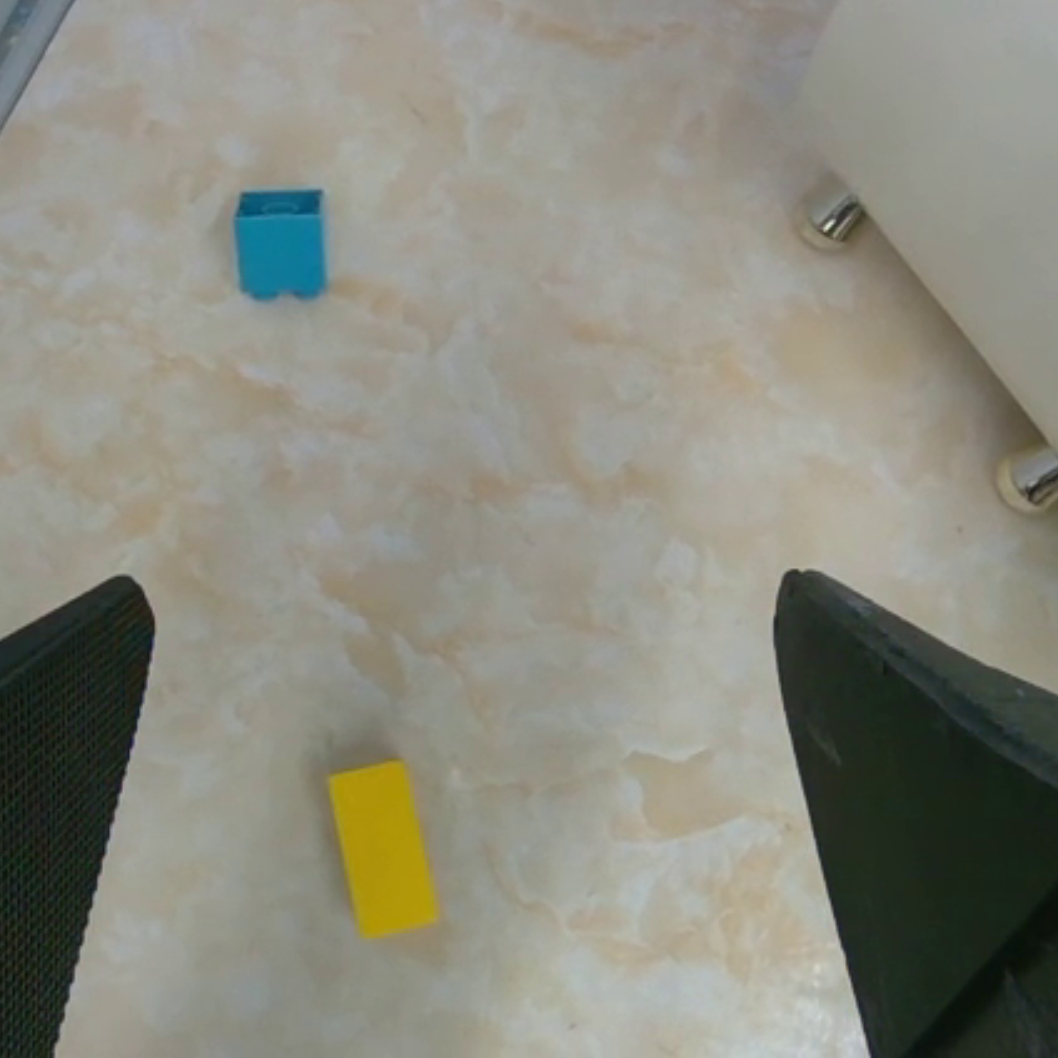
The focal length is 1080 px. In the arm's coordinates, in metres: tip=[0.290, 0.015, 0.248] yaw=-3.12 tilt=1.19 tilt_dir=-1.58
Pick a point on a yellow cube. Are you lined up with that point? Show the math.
Yellow cube: at (375, 794)
Going straight down, the gripper lands at: (411, 730)
Error right in the image: about -0.012 m
Error up in the image: about -0.022 m
Image right, in the arm's axes = (cos(yaw), sin(yaw)) = (cos(-3.12), sin(-3.12)) = (-1.000, -0.022)
Image up, in the arm's axes = (-sin(yaw), cos(yaw)) = (0.022, -1.000)
Move = error right * image right + error up * image up = -0.012 * (-1.000, -0.022) + (-0.022) * (0.022, -1.000) = (0.012, 0.022) m
Target = tip + move = (0.290, 0.015) + (0.012, 0.022) = (0.302, 0.037) m
Distance to move = sqrt(0.012^2 + 0.022^2) = 0.025 m
Lined up (within 0.02 m)? 0.025 >= 0.02, so no
